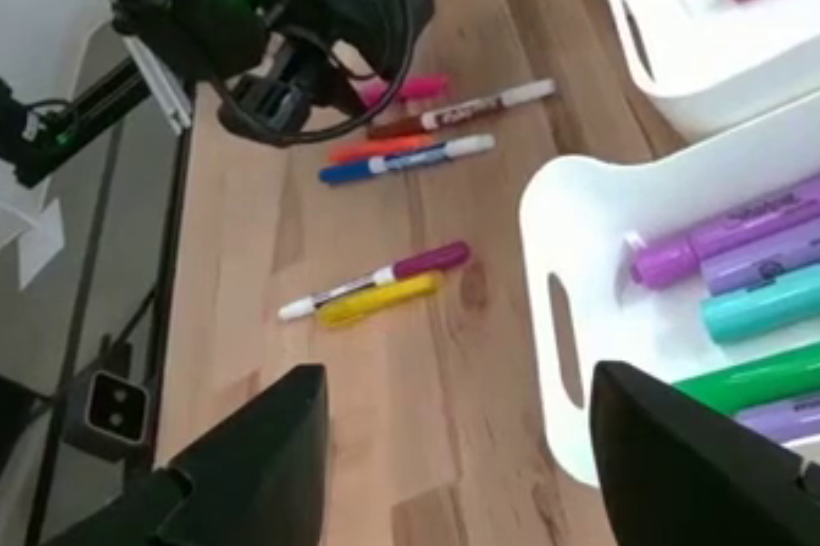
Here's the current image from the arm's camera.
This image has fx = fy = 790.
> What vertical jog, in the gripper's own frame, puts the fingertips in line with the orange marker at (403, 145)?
Down by 5.6 cm
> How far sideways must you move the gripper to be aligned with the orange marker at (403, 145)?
Left by 0.5 cm
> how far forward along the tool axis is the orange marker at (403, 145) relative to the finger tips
40.8 cm
